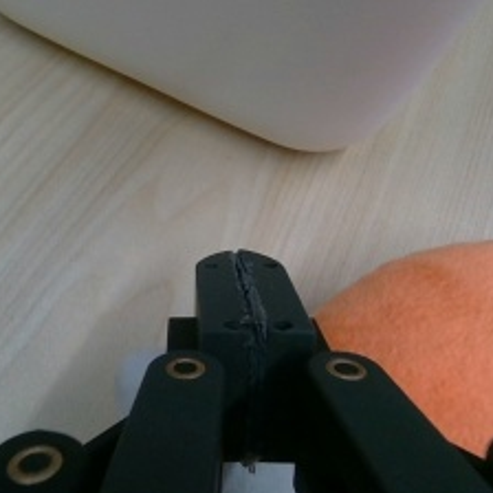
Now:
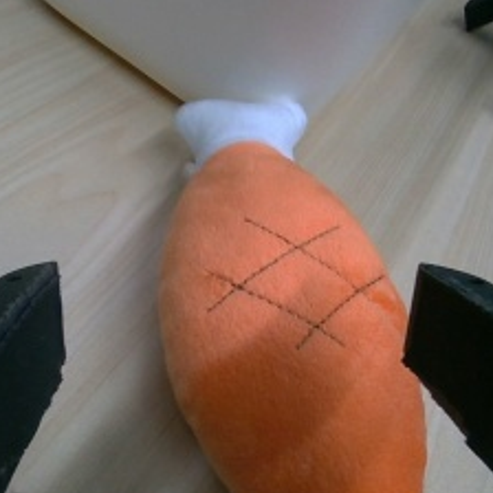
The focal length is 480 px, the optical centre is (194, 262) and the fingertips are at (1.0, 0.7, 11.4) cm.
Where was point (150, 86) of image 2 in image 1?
[173, 106]
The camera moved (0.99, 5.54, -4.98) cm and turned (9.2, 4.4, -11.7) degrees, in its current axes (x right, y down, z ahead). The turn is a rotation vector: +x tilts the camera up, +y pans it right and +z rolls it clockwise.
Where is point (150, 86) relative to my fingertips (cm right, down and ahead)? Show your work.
In image 1: (173, 106)
Lens distortion: small
With the camera's turn undone = (173, 106) rotated by (-9.2, -4.4, 11.7) degrees = (161, 182)
Shift in y = 182 − 86 = 96 px
Pixels from centre = 182 − 262 = -80 px
Depth = (focal length × move down − pixels from centre × move ahead) / shift = (480 × 5.54 − (-80) × (-4.98)) / 96 = (2659.2 − 398.4) / 96 = 2260.8 / 96 = 23.6 cm
Right of the camera = (x − centre x) × depth / focal length = (150 − 194) × 23.6 / 480 = -2.2 cm
Down from the camera = (y − centre y) × depth / focal length = (86 − 262) × 23.6 / 480 = -8.7 cm
Offset = (right, down, depth) − fingertips = (-2.2, -8.7, 23.6) − (1.0, 0.7, 11.4) = (-3.2, -9.4, 12.2) cm
Between the fingers? no
